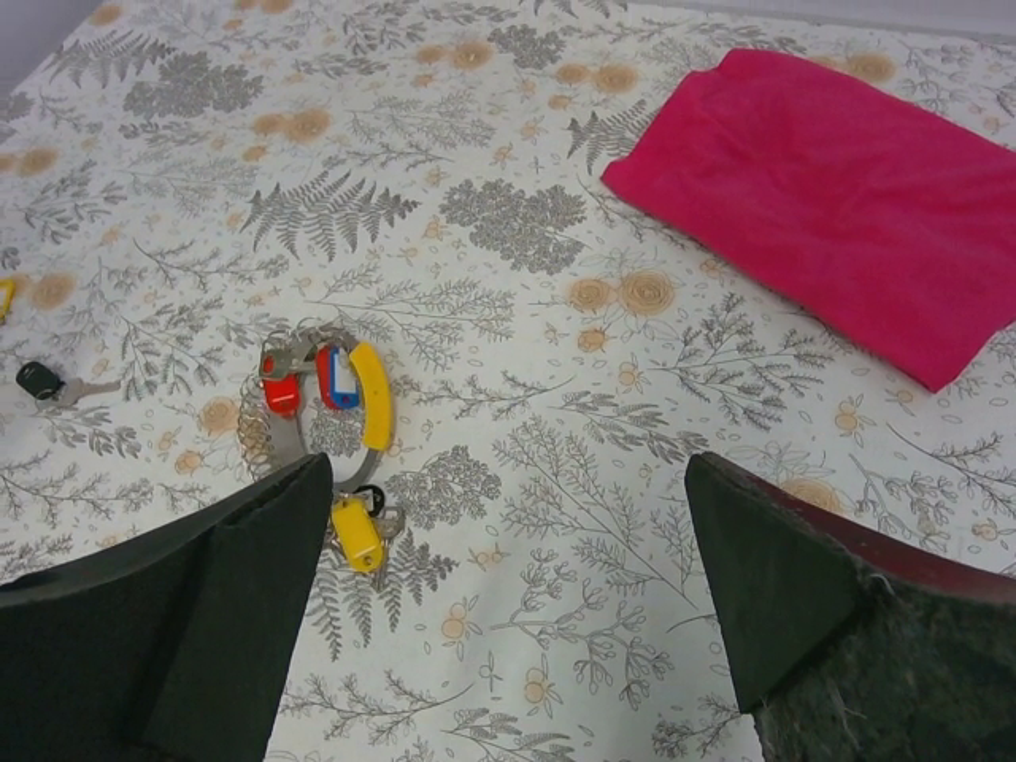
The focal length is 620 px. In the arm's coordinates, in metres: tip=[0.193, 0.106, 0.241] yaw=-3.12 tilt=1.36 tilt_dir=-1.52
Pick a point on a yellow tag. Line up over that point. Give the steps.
Yellow tag: at (357, 535)
Going straight down, the gripper lands at: (570, 611)
Offset right in the image ≈ -0.130 m
Offset up in the image ≈ 0.046 m
Image right, in the arm's axes = (cos(yaw), sin(yaw)) = (cos(-3.12), sin(-3.12)) = (-1.000, -0.022)
Image up, in the arm's axes = (-sin(yaw), cos(yaw)) = (0.022, -1.000)
Move = offset right × image right + offset up × image up = -0.130 × (-1.000, -0.022) + 0.046 × (0.022, -1.000) = (0.131, -0.043) m
New position = tip + move = (0.193, 0.106) + (0.131, -0.043) = (0.324, 0.063) m
Length of the move = √(0.131² + (-0.043)²) = 0.138 m
Already lined up (within 0.02 m)? 0.138 ≥ 0.02, so no
